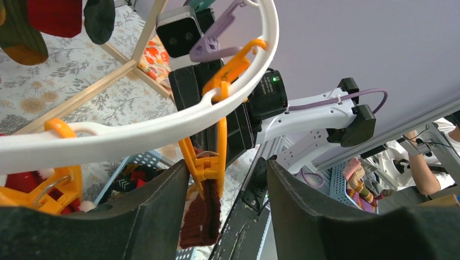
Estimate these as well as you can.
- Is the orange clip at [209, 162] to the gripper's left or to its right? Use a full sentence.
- To reach the orange clip at [209, 162], the hand has to go left.
